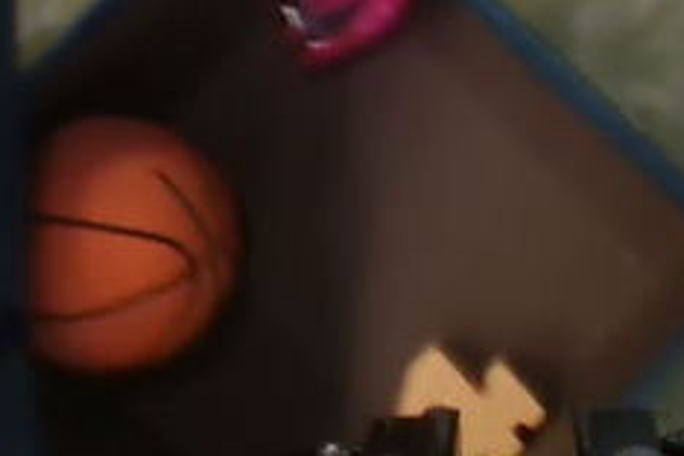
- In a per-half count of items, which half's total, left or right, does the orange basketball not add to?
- right
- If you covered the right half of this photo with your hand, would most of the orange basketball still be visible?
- yes
